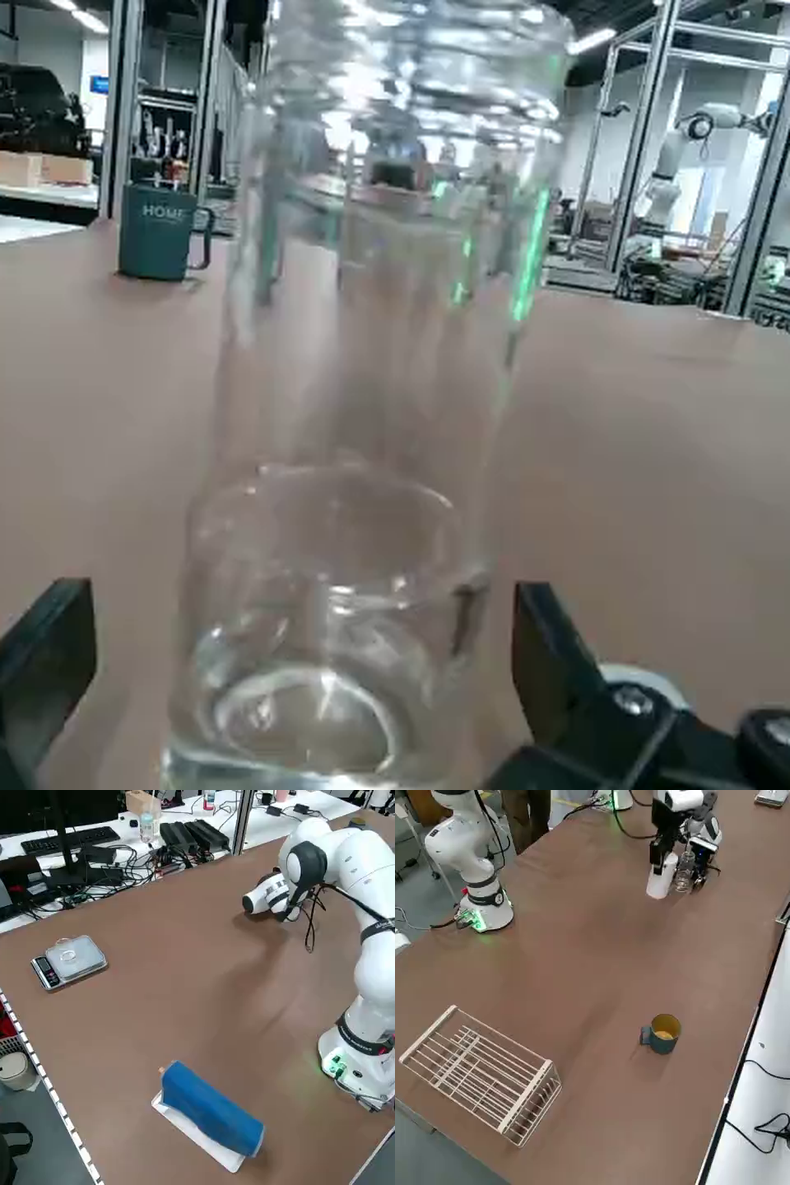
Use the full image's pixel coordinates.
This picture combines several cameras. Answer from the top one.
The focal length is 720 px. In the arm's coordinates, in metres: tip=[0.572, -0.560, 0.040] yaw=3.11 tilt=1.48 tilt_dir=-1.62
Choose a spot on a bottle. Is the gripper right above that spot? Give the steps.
Bottle: at (338, 439)
Going straight down, the gripper lands at: (309, 590)
Error right in the image ≈ 0.003 m
Error up in the image ≈ 0.012 m
Image right, in the arm's axes = (cos(yaw), sin(yaw)) = (cos(3.11), sin(3.11)) = (-1.000, 0.032)
Image up, in the arm's axes = (-sin(yaw), cos(yaw)) = (-0.032, -1.000)
Move = error right × image right + error up × image up = 0.003 × (-1.000, 0.032) + 0.012 × (-0.032, -1.000) = (-0.003, -0.012) m
New position = tip + move = (0.572, -0.560) + (-0.003, -0.012) = (0.569, -0.572) m
Distance to move = √((-0.003)² + (-0.012)²) = 0.012 m
Lined up (within 0.02 m)? 0.012 < 0.02, so yes
